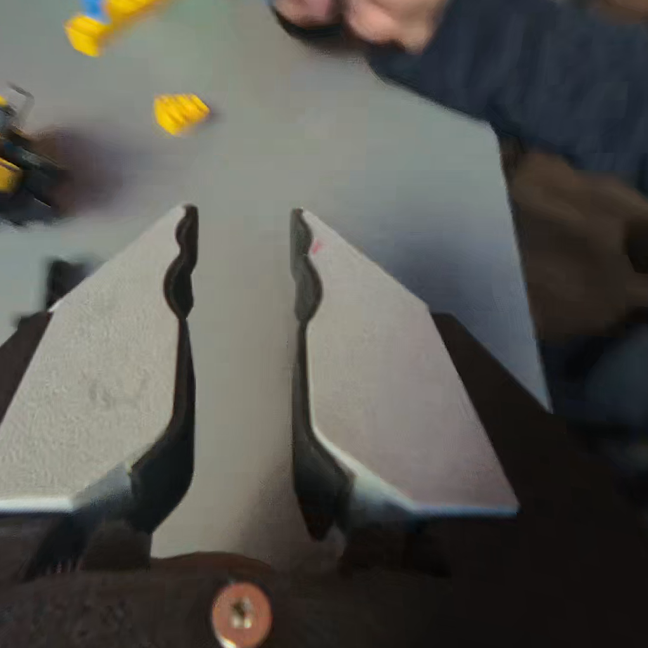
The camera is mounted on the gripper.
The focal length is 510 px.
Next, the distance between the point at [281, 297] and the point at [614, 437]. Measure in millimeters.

around 219 mm

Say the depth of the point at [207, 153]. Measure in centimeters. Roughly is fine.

around 24 cm

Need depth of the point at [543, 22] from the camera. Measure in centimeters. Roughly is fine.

around 33 cm

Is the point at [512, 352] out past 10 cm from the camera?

yes

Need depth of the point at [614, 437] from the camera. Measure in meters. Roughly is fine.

around 0.33 m

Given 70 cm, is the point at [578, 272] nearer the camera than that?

no

